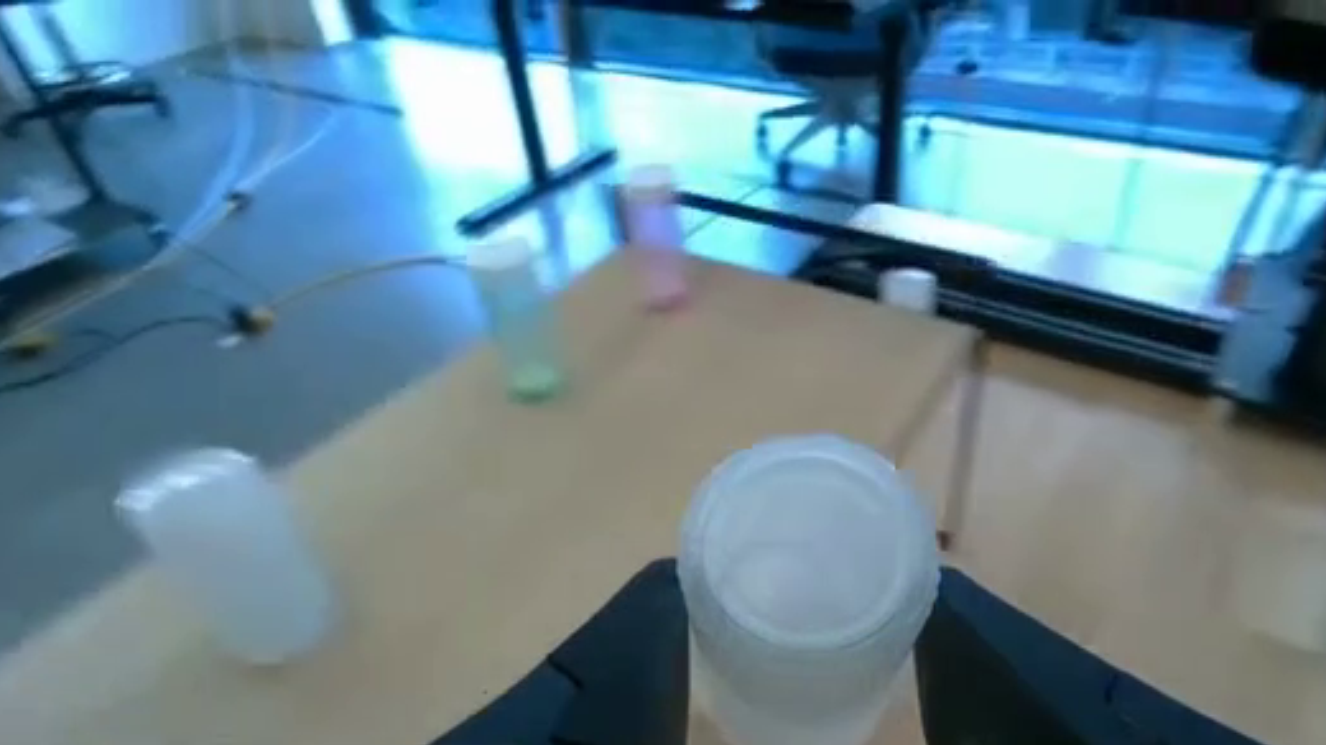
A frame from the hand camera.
Putting the white cap at 903,281 and the small whitish white-capped bottle at 207,511 in a lunchbox without changing their sideways order in the image, on which side does the small whitish white-capped bottle at 207,511 end up: right or left?
A: right
B: left
B

With y measured upward from the image's bottom edge, which of the white cap at 903,281 or the small whitish white-capped bottle at 207,511 comes first when sorting by y descending?
A: the white cap
B: the small whitish white-capped bottle
A

For a time-of-flight sensor at the lens, would the white cap at 903,281 or the small whitish white-capped bottle at 207,511 return its echo earlier? Pick the white cap at 903,281 or the small whitish white-capped bottle at 207,511.
A: the white cap
B: the small whitish white-capped bottle
B

With two side-by-side cameras at this spot, which would have the smaller pixel offset between views: the small whitish white-capped bottle at 207,511 or the white cap at 903,281?
A: the small whitish white-capped bottle
B: the white cap
B

Sweeping your eyes right to left across the picture, which one do you see second, the white cap at 903,281 or the small whitish white-capped bottle at 207,511?
A: the small whitish white-capped bottle
B: the white cap
A

